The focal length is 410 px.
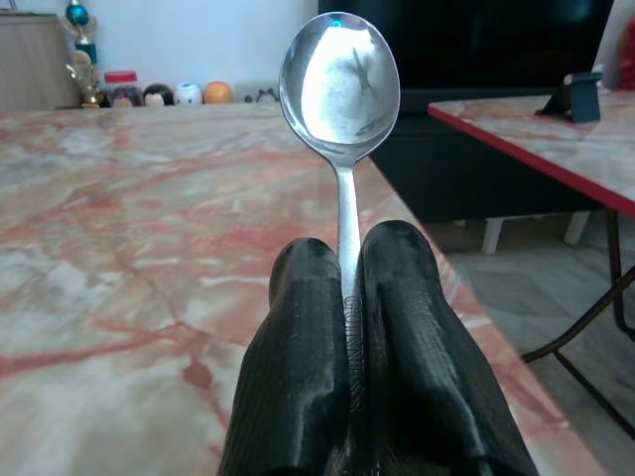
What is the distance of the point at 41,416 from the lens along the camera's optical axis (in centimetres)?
20.7

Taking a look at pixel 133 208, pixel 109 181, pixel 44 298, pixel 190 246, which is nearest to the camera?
pixel 44 298

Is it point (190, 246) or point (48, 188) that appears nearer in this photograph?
point (190, 246)

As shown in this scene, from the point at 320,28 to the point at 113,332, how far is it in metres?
0.23

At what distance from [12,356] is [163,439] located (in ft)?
0.41

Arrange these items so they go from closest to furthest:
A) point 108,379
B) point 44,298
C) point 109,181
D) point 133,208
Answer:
point 108,379 → point 44,298 → point 133,208 → point 109,181

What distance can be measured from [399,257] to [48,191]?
500 millimetres

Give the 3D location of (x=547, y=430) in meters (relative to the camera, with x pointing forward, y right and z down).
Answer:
(0.197, 0.113, 0.097)

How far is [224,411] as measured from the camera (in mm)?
208

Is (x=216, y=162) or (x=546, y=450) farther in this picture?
(x=216, y=162)

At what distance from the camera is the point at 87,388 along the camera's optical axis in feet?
0.73

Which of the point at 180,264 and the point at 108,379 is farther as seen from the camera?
the point at 180,264

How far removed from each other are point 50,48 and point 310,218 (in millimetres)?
1237

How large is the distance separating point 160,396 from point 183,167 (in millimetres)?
361

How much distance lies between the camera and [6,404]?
0.21 metres

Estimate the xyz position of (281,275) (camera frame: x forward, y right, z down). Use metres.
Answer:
(0.088, -0.009, 0.008)

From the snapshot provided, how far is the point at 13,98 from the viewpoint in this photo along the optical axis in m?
0.98

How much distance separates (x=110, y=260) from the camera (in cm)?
33.1

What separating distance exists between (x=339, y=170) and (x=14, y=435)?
0.693 feet

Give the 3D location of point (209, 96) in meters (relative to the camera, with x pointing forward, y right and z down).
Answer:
(1.305, -0.366, -0.461)

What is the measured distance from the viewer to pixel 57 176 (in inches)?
19.71

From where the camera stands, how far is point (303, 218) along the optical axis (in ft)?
1.27

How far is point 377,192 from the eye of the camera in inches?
17.28
